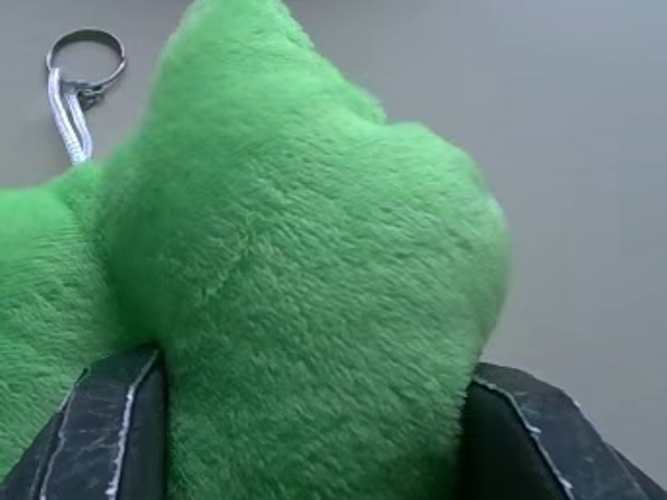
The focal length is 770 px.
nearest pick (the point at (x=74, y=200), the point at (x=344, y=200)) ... The point at (x=344, y=200)
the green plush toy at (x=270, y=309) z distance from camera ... 3.4 inches
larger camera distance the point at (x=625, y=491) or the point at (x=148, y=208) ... The point at (x=148, y=208)
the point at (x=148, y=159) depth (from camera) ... 4.0 inches
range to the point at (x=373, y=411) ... 3.2 inches
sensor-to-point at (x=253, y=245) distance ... 3.5 inches
